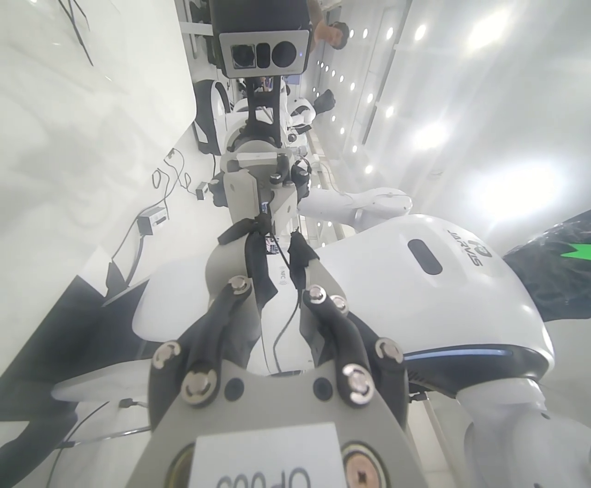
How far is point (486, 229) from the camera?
334.4cm

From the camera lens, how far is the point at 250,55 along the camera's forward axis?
14.5 cm

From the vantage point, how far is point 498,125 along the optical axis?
313.8 cm

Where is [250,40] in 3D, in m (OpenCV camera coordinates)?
(-0.023, -0.133, 0.136)

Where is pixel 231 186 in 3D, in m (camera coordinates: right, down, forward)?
(-0.037, -0.039, 0.142)

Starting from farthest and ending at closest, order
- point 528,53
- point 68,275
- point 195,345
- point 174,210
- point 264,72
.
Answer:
point 528,53 > point 174,210 > point 68,275 > point 264,72 > point 195,345

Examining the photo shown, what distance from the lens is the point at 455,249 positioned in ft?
0.988

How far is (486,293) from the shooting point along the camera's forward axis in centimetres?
26.9

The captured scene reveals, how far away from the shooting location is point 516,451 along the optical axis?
9.31 inches

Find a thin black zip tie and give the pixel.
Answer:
(281,252)

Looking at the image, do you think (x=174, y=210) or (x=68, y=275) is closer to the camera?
(x=68, y=275)

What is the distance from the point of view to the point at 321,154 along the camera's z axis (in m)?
6.175

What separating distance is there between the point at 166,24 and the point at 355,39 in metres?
6.991

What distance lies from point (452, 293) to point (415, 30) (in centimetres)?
621.8

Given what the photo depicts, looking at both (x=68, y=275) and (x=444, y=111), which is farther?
(x=444, y=111)

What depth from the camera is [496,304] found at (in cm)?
26.6

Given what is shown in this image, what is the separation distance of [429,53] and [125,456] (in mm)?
6597

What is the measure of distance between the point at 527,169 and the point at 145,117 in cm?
449.5
